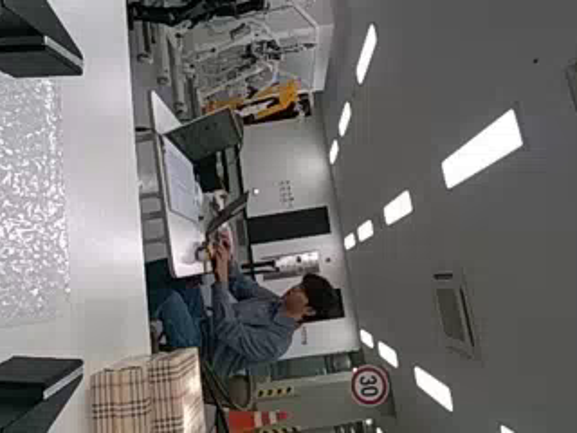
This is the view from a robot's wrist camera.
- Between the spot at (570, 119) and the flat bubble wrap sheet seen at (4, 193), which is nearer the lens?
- The flat bubble wrap sheet seen at (4, 193).
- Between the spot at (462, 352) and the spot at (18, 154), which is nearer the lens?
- The spot at (18, 154).
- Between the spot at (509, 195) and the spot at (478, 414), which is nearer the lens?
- The spot at (509, 195).
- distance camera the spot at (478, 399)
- 12.3 ft.
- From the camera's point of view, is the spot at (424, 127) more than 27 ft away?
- No.
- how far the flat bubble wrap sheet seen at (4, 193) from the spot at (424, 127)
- 14.0 ft.
